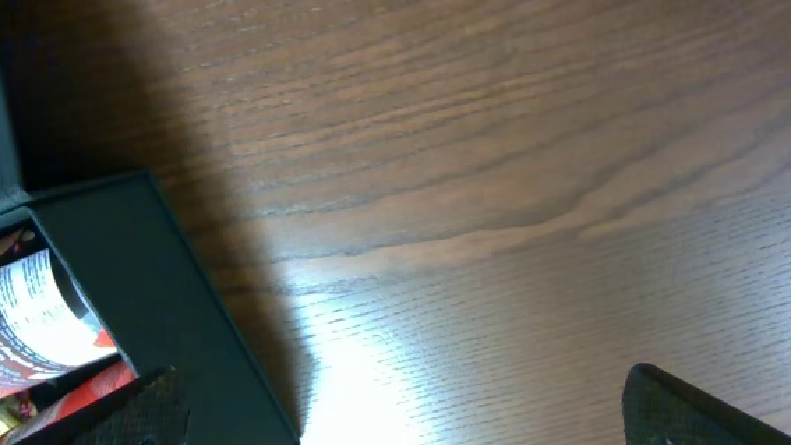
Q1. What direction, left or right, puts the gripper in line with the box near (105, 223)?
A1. left

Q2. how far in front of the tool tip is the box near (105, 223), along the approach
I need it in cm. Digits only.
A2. 9.6

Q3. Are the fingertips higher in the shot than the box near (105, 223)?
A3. no

